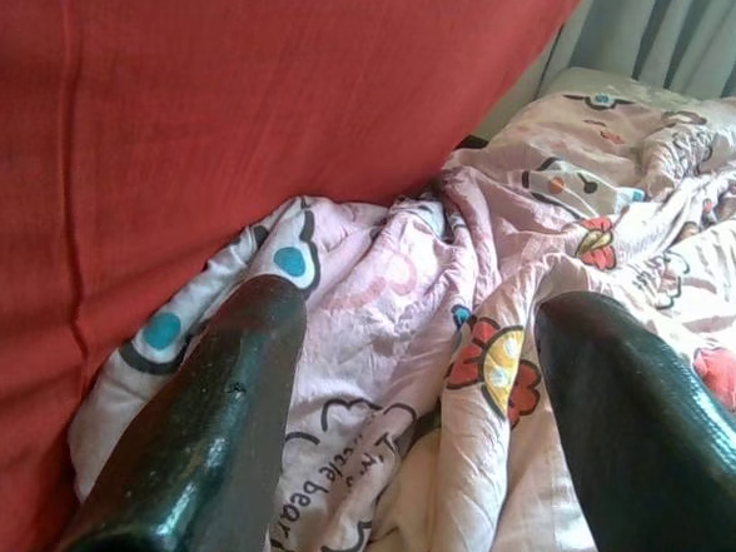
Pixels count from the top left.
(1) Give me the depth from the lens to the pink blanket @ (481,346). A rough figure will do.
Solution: around 36 centimetres
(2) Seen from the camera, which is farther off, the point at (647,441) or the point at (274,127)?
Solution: the point at (274,127)
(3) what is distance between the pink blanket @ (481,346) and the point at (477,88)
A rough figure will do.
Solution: around 35 centimetres
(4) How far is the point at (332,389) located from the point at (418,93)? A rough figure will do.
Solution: around 26 centimetres
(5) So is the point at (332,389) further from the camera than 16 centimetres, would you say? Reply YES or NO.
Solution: YES
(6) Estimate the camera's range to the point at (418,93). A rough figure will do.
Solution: around 44 centimetres
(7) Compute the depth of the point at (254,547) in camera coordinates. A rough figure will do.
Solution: around 7 centimetres
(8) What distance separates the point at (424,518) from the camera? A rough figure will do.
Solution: around 33 centimetres
